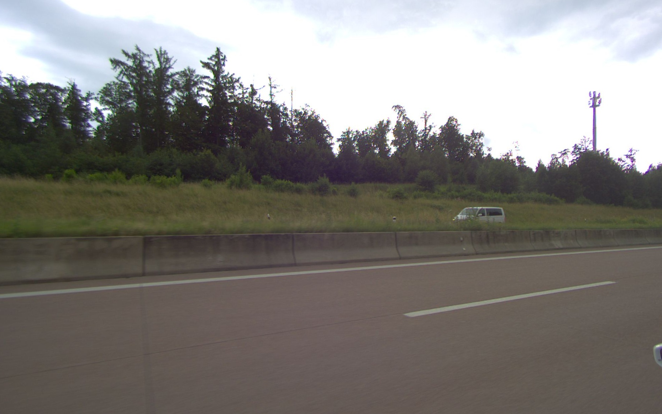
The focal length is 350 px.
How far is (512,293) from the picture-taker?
6.30 meters

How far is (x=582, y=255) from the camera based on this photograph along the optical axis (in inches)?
470

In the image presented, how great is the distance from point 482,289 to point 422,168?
62226 mm

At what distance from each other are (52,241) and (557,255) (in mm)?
14195

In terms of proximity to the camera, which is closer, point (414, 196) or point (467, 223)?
point (467, 223)

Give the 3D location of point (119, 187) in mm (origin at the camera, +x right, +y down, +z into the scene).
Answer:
(-18711, -1659, 31007)

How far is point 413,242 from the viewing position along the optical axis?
11.4 meters

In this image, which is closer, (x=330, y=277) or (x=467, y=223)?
(x=330, y=277)

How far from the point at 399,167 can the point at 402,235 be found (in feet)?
209

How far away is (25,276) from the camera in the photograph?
6.49m

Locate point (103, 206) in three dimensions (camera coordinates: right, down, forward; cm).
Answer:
(-1777, -4, 2742)

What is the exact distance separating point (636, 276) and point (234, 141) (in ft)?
218

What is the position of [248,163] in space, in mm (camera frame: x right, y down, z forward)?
(-14712, -7518, 62371)

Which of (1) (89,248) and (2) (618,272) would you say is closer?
(1) (89,248)

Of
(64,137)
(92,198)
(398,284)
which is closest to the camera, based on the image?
(398,284)

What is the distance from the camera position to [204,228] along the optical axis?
8506mm

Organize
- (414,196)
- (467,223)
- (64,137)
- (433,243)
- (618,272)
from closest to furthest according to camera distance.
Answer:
(618,272), (433,243), (467,223), (414,196), (64,137)

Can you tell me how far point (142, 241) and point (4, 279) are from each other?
227 cm

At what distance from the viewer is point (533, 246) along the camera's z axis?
46.8ft

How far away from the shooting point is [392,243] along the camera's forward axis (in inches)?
433

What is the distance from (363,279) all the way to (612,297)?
4.42m

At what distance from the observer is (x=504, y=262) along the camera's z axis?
10.0 meters

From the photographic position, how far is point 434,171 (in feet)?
218
